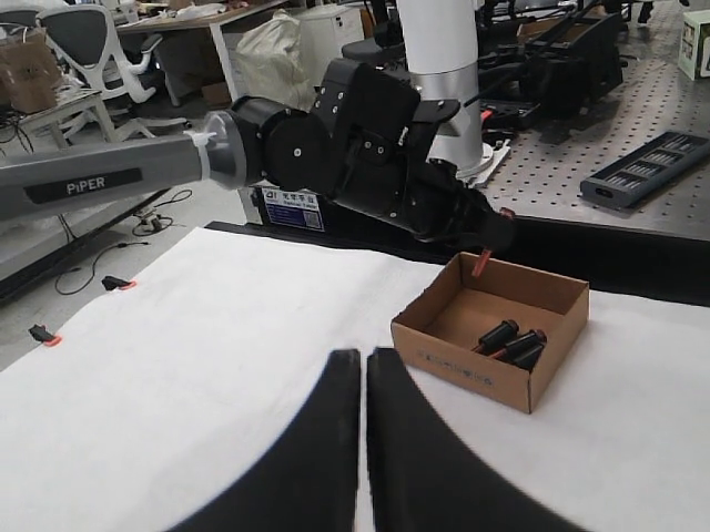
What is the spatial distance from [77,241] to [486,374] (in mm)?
2628

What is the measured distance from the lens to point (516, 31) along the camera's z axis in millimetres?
1219

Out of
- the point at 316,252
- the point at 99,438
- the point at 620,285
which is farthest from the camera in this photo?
the point at 316,252

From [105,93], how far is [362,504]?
3.588 metres

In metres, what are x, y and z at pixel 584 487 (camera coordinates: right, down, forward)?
(0.173, 0.190, 0.424)

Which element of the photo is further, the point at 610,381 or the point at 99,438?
the point at 99,438

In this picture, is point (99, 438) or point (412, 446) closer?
point (412, 446)

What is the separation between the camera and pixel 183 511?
470 mm

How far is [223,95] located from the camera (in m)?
4.167

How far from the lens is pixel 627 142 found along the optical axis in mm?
776

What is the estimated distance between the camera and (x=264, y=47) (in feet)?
11.303

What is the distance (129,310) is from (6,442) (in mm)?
219

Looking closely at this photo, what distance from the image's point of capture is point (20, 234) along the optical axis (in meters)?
2.447

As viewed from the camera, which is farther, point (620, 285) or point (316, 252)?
point (316, 252)

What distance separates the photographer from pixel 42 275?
8.278 ft

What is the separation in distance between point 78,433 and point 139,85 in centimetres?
346.8

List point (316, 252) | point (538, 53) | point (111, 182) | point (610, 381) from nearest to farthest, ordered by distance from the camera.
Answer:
point (111, 182) < point (610, 381) < point (316, 252) < point (538, 53)

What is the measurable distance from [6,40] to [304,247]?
2056 millimetres

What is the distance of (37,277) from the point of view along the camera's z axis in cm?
251.3

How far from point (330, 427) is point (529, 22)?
4.258ft

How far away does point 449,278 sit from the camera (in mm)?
630

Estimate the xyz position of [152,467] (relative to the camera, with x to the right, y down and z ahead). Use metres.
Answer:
(-0.196, 0.213, 0.517)

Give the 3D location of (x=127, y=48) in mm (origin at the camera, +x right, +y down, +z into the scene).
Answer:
(-1617, -1340, 3800)
